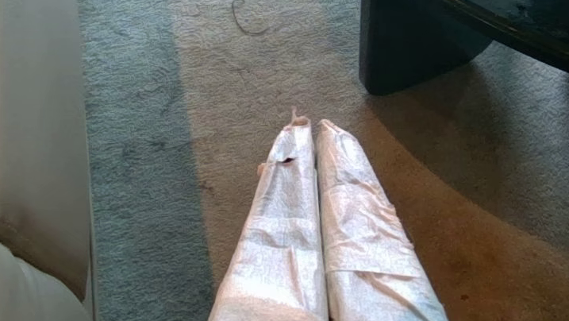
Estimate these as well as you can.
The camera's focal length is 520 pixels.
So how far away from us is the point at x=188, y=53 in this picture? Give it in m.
0.924 m
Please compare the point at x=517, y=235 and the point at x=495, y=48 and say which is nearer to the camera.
The point at x=517, y=235
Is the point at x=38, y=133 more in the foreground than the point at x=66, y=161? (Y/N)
Y
